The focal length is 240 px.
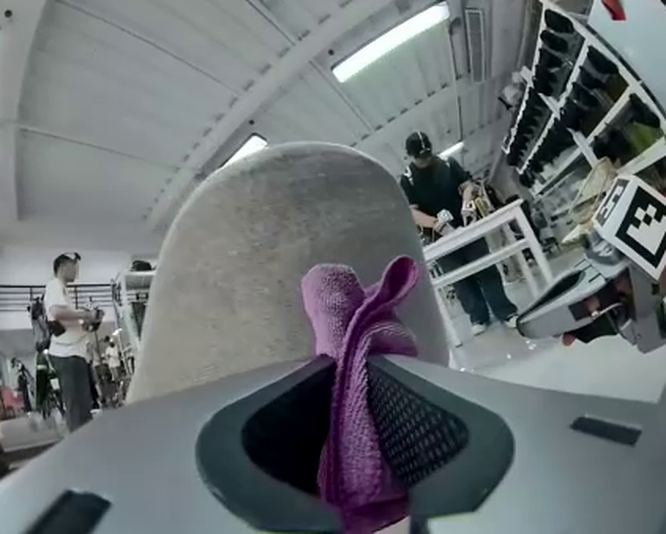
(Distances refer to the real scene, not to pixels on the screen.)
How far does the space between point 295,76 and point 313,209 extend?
2496 mm

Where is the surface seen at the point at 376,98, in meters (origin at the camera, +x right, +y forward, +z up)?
(0.512, 2.432, 2.028)

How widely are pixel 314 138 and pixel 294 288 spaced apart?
3.207m

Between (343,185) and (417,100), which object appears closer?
(343,185)

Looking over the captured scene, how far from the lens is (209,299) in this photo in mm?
155

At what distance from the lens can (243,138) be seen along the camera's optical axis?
95.37 inches

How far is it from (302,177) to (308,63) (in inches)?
95.77

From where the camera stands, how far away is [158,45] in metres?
1.175

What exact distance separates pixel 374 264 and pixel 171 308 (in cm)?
15.4

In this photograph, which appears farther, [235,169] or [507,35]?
[507,35]

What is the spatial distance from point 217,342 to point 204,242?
7.0cm

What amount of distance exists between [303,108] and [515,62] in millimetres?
2725

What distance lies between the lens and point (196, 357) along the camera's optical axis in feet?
0.488

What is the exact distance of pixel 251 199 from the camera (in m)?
0.163

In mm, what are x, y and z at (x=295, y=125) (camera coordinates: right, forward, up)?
(-468, 2562, 1691)

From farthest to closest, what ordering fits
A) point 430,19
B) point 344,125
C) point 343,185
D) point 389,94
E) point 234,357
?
point 344,125, point 389,94, point 430,19, point 343,185, point 234,357

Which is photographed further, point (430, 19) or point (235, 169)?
point (430, 19)

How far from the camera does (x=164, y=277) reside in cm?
16.3

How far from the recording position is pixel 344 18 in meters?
1.403

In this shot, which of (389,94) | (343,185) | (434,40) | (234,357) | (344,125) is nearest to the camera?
(234,357)

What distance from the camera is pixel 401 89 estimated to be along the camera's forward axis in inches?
92.39

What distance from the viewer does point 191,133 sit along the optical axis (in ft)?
7.175

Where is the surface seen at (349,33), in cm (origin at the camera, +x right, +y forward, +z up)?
(11.8, 150.4, 201.3)
